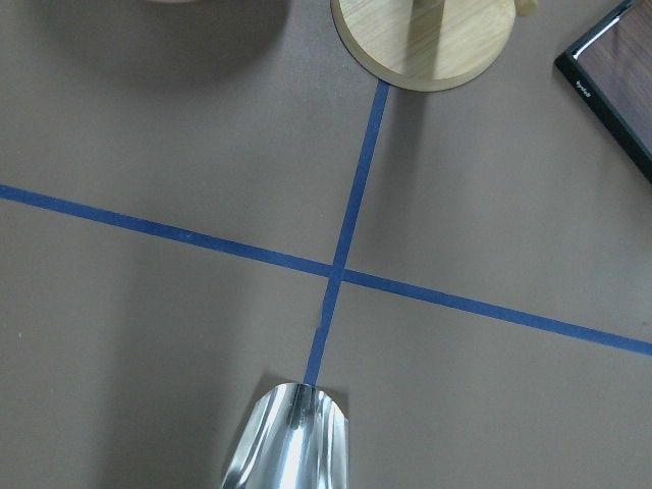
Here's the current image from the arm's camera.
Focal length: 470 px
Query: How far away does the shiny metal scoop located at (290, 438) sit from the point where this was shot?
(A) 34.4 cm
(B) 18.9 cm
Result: (A) 34.4 cm
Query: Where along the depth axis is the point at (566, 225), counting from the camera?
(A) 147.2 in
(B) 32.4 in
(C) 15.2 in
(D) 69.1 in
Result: (C) 15.2 in
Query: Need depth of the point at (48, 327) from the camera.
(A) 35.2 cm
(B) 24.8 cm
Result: (A) 35.2 cm
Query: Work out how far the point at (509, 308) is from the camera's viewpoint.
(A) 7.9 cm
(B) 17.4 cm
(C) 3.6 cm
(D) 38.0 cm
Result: (D) 38.0 cm
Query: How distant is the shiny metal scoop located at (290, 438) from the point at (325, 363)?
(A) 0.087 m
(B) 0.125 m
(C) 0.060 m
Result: (C) 0.060 m
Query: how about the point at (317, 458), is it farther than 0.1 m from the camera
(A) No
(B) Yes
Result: (B) Yes
